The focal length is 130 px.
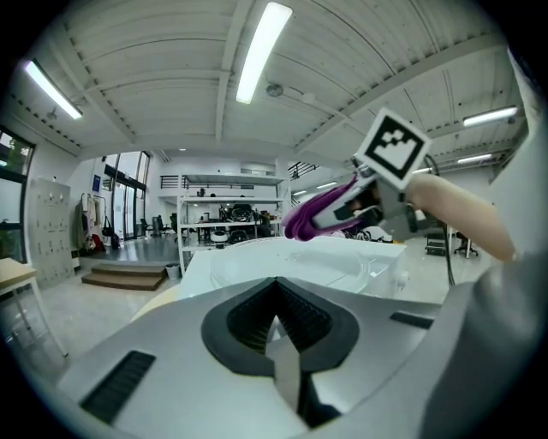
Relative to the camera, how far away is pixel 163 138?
6.433 feet

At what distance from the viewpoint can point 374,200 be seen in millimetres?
143

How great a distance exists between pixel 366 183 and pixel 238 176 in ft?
7.485

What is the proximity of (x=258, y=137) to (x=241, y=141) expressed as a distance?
37.3 cm

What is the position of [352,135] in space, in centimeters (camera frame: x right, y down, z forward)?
(176.0, -180.6, 236.7)

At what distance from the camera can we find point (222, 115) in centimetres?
164.8

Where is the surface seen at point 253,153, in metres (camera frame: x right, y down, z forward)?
(-0.462, -1.450, 2.815)

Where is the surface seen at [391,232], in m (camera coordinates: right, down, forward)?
(0.165, 0.024, 0.144)

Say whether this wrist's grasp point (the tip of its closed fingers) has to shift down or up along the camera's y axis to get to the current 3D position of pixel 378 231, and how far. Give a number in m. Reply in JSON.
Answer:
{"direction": "down", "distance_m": 0.574}

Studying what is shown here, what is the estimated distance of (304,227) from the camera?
22.0 cm

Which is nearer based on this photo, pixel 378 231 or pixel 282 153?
pixel 282 153

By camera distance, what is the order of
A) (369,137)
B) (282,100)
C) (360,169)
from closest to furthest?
(369,137) → (360,169) → (282,100)

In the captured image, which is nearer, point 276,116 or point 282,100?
point 282,100

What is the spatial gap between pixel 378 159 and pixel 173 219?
6037 mm

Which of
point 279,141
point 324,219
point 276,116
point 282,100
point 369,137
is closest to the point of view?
point 369,137

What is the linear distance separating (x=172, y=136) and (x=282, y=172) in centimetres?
261.5

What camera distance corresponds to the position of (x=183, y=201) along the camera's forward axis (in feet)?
6.025

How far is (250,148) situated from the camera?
2.740m

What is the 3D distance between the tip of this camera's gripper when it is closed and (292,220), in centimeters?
12.9

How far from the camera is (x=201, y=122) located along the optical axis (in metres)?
1.907

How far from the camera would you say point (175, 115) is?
156.8 cm

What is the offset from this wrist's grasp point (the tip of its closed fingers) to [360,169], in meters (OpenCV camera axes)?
(0.114, -0.118, 0.046)

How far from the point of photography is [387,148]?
100mm

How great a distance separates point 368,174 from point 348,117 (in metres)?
2.427

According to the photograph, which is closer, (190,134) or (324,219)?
(324,219)

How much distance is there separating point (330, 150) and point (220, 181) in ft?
9.694

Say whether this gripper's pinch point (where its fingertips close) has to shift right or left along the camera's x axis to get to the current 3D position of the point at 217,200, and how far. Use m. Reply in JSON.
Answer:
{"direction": "left", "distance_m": 0.935}
